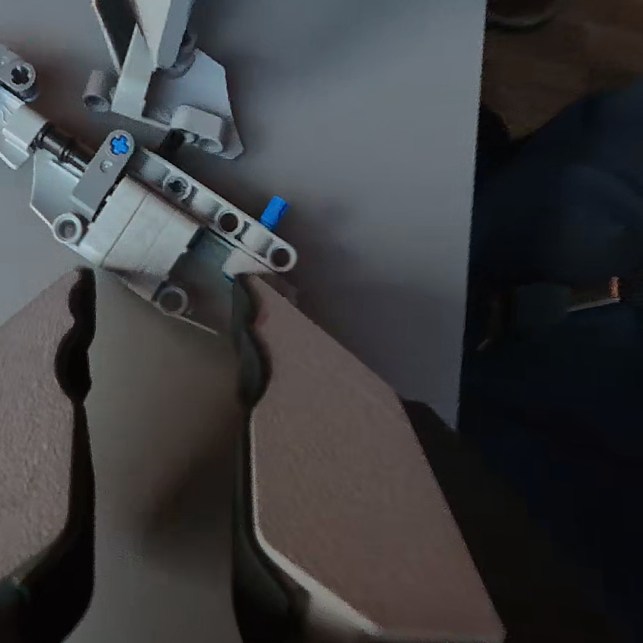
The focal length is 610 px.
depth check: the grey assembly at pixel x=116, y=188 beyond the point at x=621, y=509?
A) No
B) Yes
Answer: A
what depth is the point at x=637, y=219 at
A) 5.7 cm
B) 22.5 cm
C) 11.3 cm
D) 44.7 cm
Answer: B
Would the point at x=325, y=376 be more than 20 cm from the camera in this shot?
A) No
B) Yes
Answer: A
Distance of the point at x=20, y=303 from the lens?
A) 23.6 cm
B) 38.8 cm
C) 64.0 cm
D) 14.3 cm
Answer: D
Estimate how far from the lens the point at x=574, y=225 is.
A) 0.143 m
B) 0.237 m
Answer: B
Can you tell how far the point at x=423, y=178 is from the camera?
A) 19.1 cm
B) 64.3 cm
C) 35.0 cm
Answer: A
